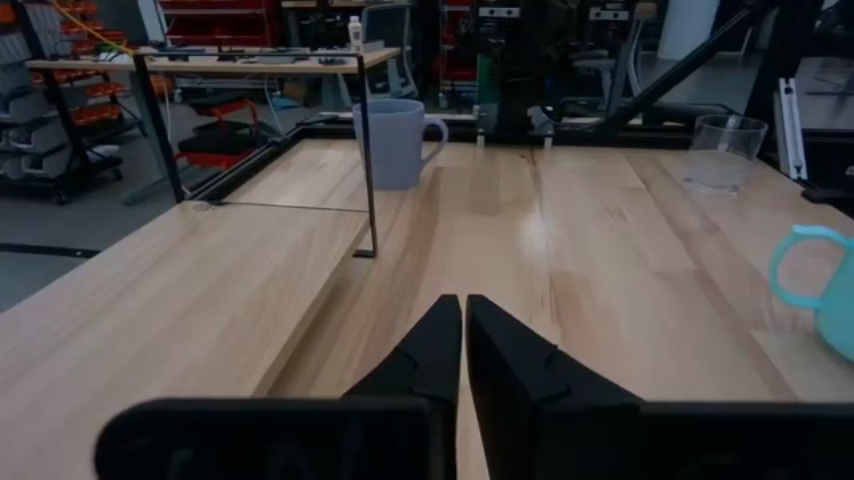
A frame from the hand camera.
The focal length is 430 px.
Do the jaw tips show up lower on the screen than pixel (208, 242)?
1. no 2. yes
2
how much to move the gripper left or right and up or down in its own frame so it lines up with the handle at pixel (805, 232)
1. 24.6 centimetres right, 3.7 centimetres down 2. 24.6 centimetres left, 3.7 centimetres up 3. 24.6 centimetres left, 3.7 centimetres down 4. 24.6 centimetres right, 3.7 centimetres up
1
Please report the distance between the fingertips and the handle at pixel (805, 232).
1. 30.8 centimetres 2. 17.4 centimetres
1
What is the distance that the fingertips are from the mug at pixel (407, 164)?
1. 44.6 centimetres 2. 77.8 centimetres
1
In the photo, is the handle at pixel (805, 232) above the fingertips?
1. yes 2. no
1
